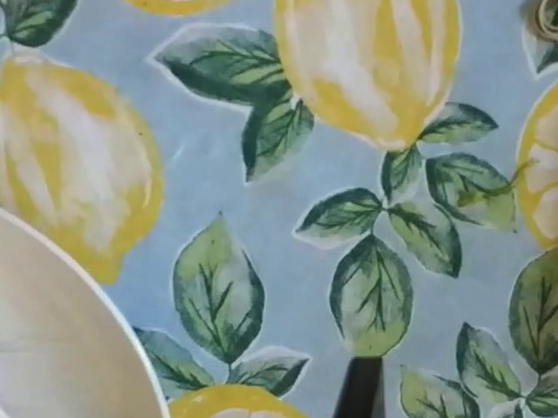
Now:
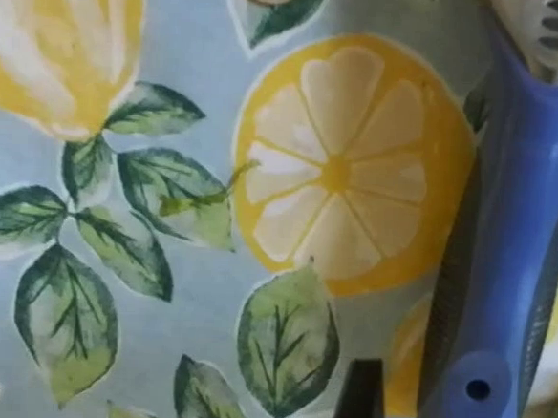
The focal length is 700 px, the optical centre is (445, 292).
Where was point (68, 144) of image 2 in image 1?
[388, 153]
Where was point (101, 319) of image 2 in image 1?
[399, 295]
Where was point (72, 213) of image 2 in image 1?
[385, 208]
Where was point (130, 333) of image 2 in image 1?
[422, 306]
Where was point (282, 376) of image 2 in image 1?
[544, 337]
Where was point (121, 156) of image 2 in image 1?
[429, 160]
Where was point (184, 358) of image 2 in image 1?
[465, 325]
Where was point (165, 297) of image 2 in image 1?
[453, 274]
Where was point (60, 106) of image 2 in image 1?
[385, 124]
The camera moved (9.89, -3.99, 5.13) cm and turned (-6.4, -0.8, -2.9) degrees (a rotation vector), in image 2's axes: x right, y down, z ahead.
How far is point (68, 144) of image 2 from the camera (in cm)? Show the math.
Match in image 1: (388, 153)
Lens distortion: small
Corrected for the turn = (388, 153) rotated by (6.4, 0.8, 2.9) degrees = (406, 67)
Shift in x = 406 − 68 = 338 px
Pixels from centre = 406 − 445 = -39 px
Depth = (focal length × move right − pixels from centre × move ahead) / shift = (700 × 9.89 − (-39) × 5.13) / 338 = (6923 − (-200.07)) / 338 = 7123.07 / 338 = 21.1 cm
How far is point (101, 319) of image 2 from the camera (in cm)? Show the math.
Match in image 1: (399, 295)
Lens distortion: small
Corrected for the turn = (399, 295) rotated by (6.4, 0.8, 2.9) degrees = (410, 214)
Shift in x = 410 − 101 = 309 px
Pixels from centre = 410 − 445 = -35 px
Depth = (focal length × move right − pixels from centre × move ahead) / shift = (700 × 9.89 − (-35) × 5.13) / 309 = (6923 − (-179.55)) / 309 = 7102.55 / 309 = 23.0 cm
